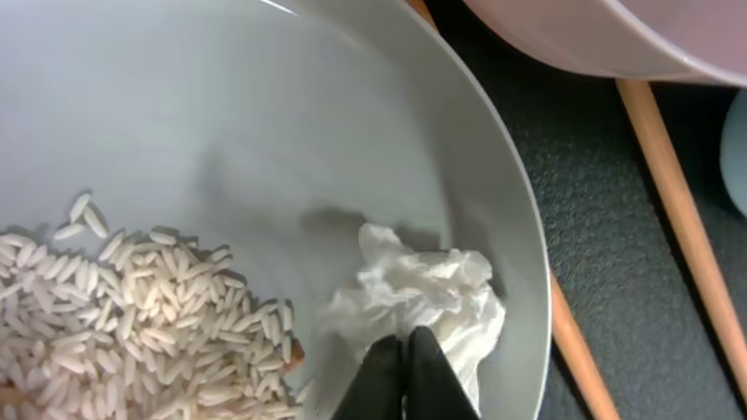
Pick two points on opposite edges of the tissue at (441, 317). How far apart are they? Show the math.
Actual span ≈ 3.8 cm
Edge pixels: (357, 285), (496, 339)
Span in the image = √((496 − 357)² + (339 − 285)²) = 149 px
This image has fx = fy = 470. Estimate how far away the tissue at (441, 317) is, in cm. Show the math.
Depth = focal length × actual span / span in the image = 470 × 3.8 / 149 = 12.0 cm
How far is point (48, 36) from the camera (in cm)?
9.6
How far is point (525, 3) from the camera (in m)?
0.09
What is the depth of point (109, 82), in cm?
10.1
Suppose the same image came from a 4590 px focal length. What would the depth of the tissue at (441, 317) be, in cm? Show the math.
Depth = focal length × actual span / span in the image = 4590 × 3.8 / 149 = 117.1 cm
